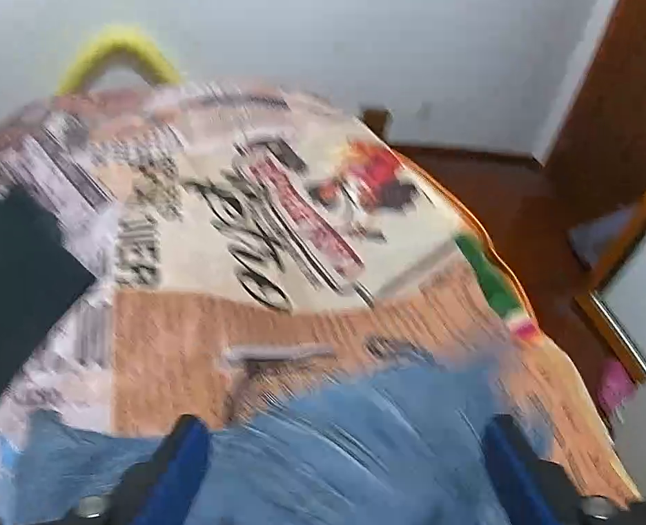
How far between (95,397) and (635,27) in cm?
239.1

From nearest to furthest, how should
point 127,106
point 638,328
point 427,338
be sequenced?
point 427,338 < point 127,106 < point 638,328

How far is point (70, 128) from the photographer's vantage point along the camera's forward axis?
1.938 ft

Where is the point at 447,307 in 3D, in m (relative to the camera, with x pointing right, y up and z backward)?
(0.147, -0.051, -0.485)

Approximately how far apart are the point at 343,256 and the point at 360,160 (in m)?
0.193

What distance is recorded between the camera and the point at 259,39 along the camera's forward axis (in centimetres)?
136.7

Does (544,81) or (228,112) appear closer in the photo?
(228,112)

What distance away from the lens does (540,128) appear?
2.134 meters

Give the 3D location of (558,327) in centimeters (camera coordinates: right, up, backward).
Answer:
(81.3, -20.9, -129.4)

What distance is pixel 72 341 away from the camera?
1.017 feet

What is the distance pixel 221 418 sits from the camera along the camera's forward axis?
0.322m

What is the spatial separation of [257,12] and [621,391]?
1.777 m

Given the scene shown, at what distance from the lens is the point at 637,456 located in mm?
786

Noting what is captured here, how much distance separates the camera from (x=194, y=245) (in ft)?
1.447

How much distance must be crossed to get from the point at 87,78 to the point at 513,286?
1422 millimetres

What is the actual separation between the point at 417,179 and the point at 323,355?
34.0 cm

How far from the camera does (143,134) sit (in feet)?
2.029

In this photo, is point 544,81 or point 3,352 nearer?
point 3,352

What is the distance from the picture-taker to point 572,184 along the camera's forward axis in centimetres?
198.5

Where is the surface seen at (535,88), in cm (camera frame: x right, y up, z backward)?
(109.2, 95.1, -190.9)

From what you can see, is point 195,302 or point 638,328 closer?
point 195,302

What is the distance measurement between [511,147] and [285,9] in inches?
58.47

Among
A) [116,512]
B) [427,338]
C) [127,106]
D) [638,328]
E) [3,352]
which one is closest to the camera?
[116,512]
